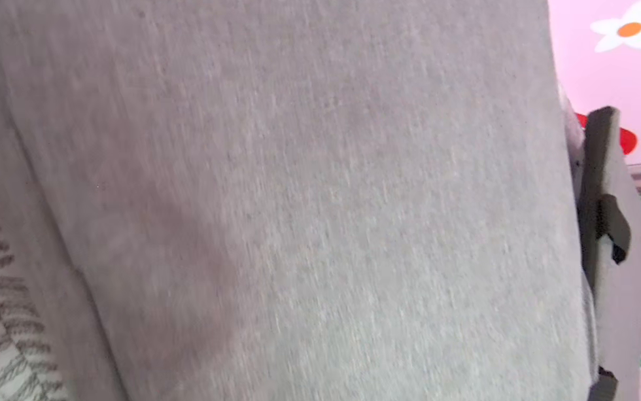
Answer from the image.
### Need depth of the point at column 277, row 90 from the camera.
13.9 centimetres.

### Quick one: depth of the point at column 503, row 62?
26.8 centimetres.

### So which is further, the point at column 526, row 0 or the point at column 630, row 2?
The point at column 630, row 2.

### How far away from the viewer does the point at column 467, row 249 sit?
20.9 centimetres.

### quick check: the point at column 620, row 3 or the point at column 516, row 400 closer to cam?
The point at column 516, row 400.

